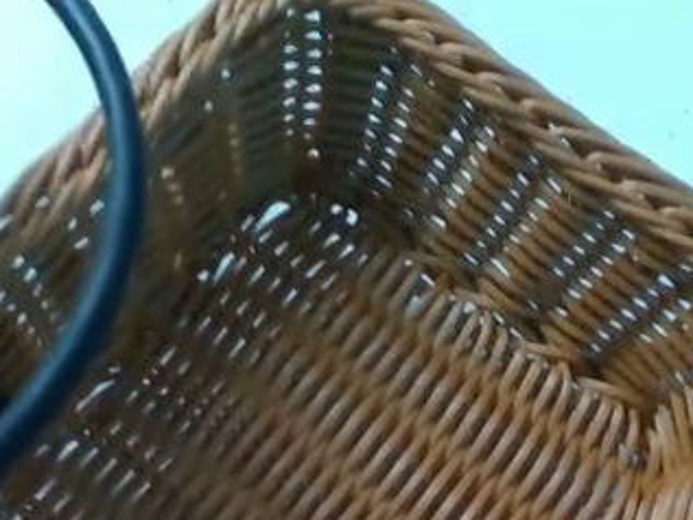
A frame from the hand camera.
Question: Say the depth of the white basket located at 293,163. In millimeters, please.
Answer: can't see any white basket

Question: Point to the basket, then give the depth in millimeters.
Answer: 488,444, 389 mm

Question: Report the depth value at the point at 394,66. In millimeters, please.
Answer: 352

